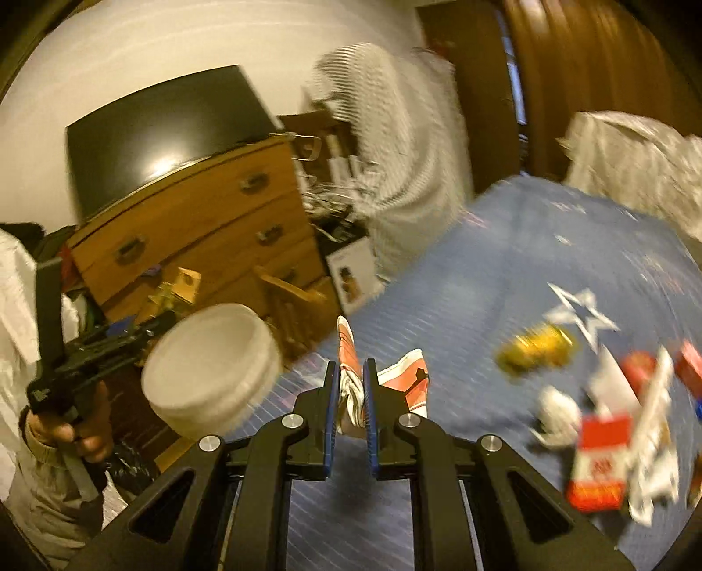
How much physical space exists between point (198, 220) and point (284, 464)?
80.1cm

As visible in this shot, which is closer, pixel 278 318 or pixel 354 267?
pixel 278 318

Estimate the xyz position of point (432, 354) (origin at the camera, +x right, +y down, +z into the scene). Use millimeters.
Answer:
(107, 70, 330)

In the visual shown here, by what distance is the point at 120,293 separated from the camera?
553 millimetres

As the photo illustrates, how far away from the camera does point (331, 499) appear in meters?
0.20

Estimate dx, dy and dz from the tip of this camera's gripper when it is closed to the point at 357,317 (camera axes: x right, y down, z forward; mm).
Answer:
(12, -8, 292)

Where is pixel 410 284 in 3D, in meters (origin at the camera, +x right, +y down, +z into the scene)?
(0.106, -0.026, 0.463)

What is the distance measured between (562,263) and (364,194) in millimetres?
940

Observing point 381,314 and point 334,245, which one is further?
point 334,245

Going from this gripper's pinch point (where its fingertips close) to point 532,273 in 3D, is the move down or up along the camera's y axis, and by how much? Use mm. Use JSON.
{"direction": "up", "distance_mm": 85}

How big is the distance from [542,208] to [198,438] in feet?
3.29

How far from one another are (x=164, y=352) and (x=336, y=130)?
1.42 meters

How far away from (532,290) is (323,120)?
4.516ft

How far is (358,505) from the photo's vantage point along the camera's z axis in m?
0.19

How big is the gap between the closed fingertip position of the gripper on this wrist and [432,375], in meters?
0.21

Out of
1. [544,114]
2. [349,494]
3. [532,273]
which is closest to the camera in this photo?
[349,494]

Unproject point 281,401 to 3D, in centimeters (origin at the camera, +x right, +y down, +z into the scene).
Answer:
(-8.3, 12.5, 30.4)

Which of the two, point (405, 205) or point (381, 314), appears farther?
point (405, 205)

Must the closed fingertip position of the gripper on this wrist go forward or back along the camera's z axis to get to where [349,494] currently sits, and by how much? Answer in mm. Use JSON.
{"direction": "forward", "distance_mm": 72}

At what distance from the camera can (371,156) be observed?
3.901 feet

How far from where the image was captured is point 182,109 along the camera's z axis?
71.5 cm

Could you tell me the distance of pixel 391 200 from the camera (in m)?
1.16

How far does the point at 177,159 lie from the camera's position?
2.430 feet

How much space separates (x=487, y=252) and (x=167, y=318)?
1.807 ft

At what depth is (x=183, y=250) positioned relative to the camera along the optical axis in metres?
0.67

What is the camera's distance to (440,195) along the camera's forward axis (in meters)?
1.38

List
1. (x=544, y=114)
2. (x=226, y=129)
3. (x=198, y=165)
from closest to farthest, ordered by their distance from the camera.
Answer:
(x=198, y=165)
(x=226, y=129)
(x=544, y=114)
